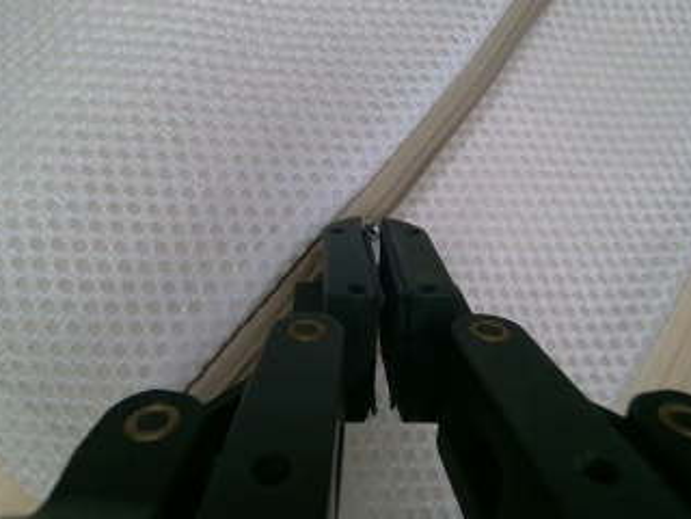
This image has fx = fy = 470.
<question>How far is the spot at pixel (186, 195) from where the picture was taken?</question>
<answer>10.5 cm.</answer>
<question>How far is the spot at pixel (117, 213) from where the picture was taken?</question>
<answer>10.2 cm.</answer>
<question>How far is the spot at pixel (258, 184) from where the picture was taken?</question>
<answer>10.8 cm.</answer>
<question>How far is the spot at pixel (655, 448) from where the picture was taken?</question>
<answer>5.5 cm.</answer>
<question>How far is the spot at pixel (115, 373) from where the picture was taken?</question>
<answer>9.5 cm.</answer>
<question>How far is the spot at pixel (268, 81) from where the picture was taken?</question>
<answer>11.7 cm.</answer>
